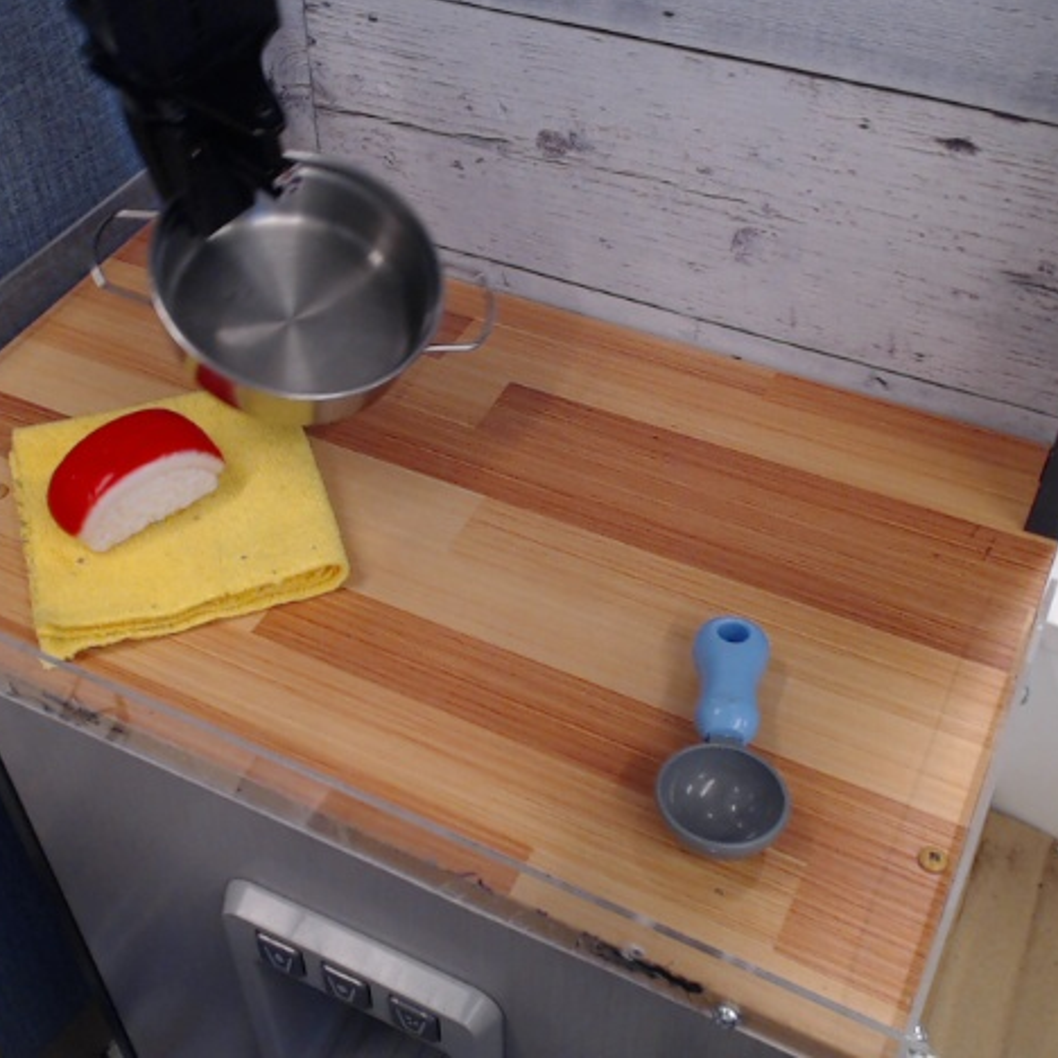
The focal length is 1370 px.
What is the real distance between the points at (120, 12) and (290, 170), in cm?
6.7
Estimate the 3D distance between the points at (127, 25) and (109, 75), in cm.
5.6
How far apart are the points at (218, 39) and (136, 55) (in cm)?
2.5
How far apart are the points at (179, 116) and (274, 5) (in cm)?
4.7
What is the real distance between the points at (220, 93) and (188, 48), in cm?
1.6
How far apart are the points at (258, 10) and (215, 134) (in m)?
0.040
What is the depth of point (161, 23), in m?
0.405
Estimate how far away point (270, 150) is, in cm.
42.0
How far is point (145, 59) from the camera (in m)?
0.420
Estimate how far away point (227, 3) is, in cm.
41.9
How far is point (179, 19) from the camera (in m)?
0.409
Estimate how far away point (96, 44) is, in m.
0.464
